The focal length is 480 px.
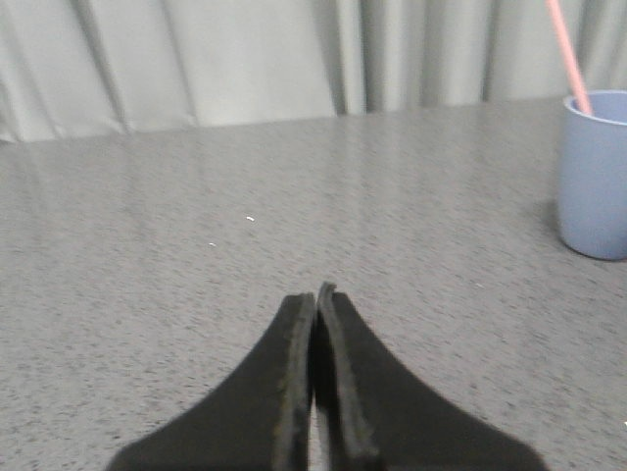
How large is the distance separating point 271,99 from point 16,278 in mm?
396

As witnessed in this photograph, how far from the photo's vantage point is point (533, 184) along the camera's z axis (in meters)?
0.460

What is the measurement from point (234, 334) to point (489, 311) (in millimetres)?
162

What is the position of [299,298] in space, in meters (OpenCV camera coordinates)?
(-0.004, 0.021, 0.116)

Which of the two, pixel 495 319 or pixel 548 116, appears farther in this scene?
pixel 548 116

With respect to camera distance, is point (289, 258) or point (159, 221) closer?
point (289, 258)

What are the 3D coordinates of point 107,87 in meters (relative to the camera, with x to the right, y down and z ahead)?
(-0.268, -0.162, 0.625)

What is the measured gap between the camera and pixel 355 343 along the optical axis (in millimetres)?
92

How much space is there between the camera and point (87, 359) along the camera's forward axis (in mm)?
290

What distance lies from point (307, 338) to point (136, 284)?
0.290 metres

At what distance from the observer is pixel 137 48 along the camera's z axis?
0.598 metres

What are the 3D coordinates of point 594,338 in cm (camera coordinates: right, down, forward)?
(16.3, 7.2, 28.3)

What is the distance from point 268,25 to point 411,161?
0.261m

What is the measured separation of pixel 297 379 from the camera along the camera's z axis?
80 millimetres

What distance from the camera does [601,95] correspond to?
351 millimetres

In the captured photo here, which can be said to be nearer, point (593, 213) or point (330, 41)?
point (593, 213)

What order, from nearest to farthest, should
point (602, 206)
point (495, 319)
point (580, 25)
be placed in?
point (495, 319)
point (602, 206)
point (580, 25)

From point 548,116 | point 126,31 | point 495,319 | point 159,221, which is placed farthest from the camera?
point 548,116

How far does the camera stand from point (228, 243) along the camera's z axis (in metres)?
0.396

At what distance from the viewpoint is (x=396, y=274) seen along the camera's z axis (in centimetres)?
34.7

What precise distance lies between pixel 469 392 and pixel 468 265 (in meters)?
0.117

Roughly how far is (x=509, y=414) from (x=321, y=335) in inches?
7.14

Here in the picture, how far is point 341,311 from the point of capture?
0.353ft
